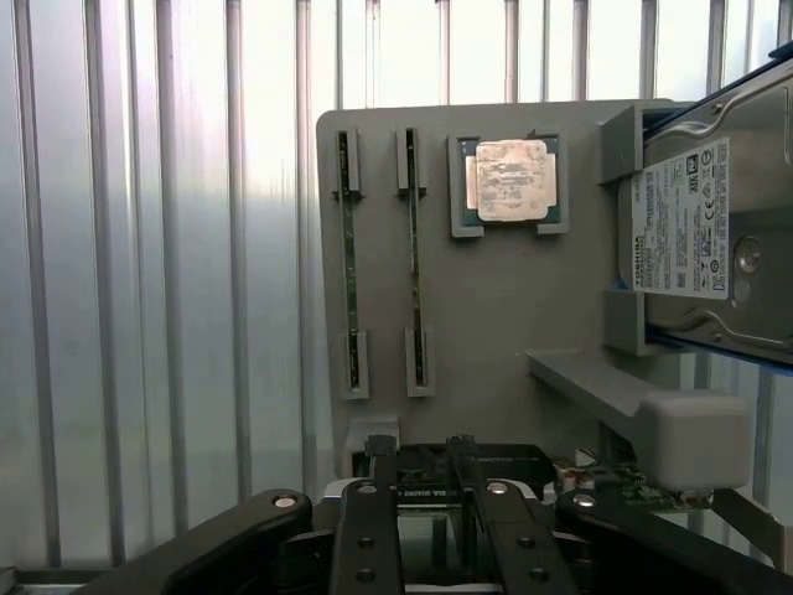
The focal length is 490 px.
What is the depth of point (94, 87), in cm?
27.9
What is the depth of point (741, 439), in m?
0.148
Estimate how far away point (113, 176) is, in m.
0.281
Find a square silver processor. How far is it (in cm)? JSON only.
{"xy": [513, 180], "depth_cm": 26.3}
